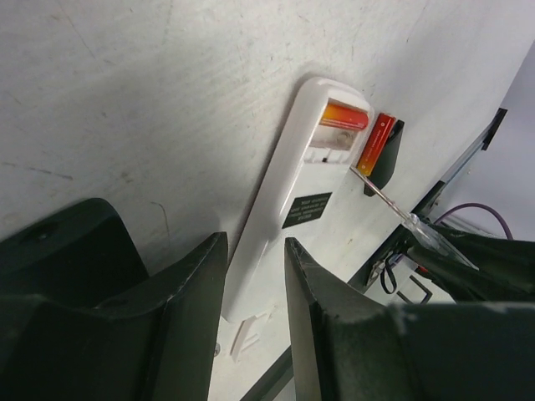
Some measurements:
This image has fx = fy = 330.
In the camera view, is neither 'the gripper is left of the red-and-yellow battery near (374, 143)' nor 'the red-and-yellow battery near (374, 143) is right of the gripper' false? yes
If the gripper visits the red-and-yellow battery near (374, 143) and then comes home, is the outward part of the trip rightward as seen from the wrist camera? yes
Were the two exactly the same model, which would appear tinier in this gripper's view, the red-and-yellow battery near (374, 143) or the red battery near (343, 116)? the red-and-yellow battery
Suppose a robot drags the black cover near (386, 163) a little to the right. Relative to the image, is that toward the centre or away from the centre? away from the centre
